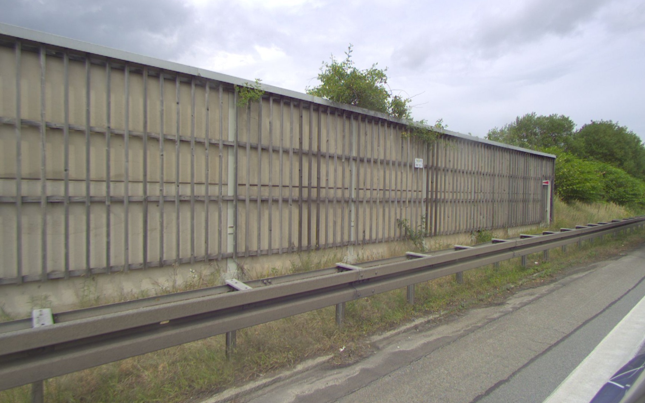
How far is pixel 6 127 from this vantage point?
3.76 meters

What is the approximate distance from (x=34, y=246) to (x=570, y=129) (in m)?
40.9

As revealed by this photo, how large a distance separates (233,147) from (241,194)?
0.67m

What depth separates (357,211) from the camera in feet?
23.4

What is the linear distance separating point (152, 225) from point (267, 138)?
208 centimetres

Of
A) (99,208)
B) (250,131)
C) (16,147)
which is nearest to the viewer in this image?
(16,147)

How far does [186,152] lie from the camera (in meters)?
4.99

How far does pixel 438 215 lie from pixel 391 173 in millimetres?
2043

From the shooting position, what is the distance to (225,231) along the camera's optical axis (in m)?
5.39

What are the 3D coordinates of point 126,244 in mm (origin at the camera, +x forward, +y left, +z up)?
(4436, 2324, -489)

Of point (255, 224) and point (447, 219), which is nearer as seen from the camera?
point (255, 224)

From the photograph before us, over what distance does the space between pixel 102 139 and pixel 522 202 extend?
12.3 meters

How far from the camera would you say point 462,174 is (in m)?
9.78

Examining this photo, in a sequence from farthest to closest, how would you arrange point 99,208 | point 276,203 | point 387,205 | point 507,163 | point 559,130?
point 559,130 > point 507,163 > point 387,205 > point 276,203 > point 99,208

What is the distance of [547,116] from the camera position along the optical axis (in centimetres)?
3590

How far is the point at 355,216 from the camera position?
283 inches

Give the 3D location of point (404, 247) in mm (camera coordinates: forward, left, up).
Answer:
(8193, -1794, -962)

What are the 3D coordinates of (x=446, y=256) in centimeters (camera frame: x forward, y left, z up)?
(798, -263, -113)

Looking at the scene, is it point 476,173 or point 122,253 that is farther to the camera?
point 476,173

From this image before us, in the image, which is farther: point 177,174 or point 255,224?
point 255,224

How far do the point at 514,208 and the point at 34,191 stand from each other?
12312 mm

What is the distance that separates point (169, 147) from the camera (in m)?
4.84

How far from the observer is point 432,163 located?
886cm
